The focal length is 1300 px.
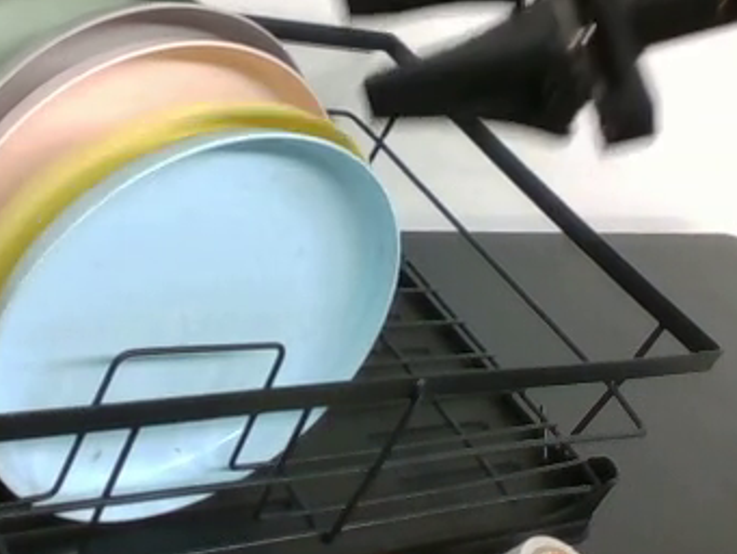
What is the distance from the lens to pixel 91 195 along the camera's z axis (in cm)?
48.4

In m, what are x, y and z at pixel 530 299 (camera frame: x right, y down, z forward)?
(0.111, 0.016, 0.904)

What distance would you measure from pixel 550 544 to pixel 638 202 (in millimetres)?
515

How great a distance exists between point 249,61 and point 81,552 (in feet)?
0.723

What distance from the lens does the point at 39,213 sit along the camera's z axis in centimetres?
49.0

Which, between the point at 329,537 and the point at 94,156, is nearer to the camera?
the point at 94,156

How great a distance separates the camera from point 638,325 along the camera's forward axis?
3.169ft

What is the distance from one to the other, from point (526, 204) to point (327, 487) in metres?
0.405

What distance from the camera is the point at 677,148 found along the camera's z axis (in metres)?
1.072

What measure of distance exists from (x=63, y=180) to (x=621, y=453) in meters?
0.442

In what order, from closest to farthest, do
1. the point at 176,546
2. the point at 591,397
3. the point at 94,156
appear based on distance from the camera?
the point at 94,156
the point at 176,546
the point at 591,397

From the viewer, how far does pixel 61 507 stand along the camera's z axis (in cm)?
50.7

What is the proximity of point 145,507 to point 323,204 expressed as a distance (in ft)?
0.515

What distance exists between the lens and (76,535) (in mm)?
555

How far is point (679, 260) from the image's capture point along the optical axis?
1103 mm

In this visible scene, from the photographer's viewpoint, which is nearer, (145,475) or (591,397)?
(145,475)

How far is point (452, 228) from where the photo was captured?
3.159ft

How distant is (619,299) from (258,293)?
1.585ft

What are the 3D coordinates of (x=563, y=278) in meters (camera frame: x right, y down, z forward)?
(0.144, 0.001, 0.984)

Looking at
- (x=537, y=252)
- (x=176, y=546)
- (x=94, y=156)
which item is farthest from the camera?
(x=537, y=252)

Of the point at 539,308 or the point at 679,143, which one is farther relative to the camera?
the point at 679,143

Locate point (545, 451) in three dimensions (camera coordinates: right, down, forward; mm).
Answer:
(104, 103, 774)

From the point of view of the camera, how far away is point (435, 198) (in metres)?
0.895
